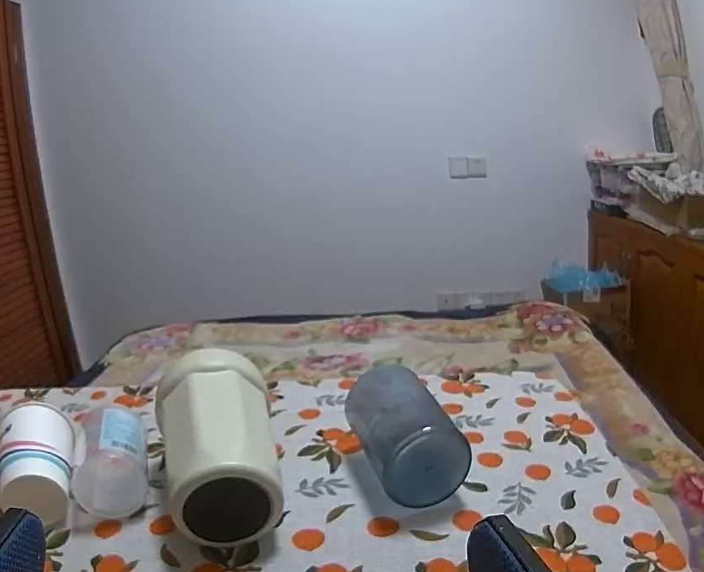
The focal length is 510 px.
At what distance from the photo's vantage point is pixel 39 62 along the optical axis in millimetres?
2053

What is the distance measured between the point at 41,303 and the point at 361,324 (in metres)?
0.952

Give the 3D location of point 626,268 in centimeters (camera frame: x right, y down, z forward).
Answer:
(114.8, -11.4, 192.0)

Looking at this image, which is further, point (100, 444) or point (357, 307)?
point (357, 307)

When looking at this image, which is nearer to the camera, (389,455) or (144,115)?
(389,455)

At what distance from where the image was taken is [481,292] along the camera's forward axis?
2.382m

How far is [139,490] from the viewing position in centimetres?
31.0

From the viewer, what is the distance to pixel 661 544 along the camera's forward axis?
26.0cm

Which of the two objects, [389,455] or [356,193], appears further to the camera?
[356,193]

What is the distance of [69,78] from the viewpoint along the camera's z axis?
2.087 m

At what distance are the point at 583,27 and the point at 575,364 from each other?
1.814 metres

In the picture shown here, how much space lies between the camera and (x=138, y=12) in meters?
2.031

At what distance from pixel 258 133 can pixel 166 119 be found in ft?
1.415

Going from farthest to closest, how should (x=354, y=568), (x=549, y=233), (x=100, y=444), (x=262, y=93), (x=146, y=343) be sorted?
1. (x=549, y=233)
2. (x=262, y=93)
3. (x=146, y=343)
4. (x=100, y=444)
5. (x=354, y=568)

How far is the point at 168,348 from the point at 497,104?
175.3 centimetres

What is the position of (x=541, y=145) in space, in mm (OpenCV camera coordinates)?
(891, -665, 2216)

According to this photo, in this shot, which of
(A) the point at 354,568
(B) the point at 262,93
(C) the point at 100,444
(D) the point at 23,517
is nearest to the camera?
(D) the point at 23,517

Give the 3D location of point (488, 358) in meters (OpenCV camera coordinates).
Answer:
(0.347, 0.171, 1.257)

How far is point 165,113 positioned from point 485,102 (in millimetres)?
1433

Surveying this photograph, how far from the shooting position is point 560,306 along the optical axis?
4.826 ft

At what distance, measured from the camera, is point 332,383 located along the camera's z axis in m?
0.522

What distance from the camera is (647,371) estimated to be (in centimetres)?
172.9

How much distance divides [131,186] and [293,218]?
0.781 m
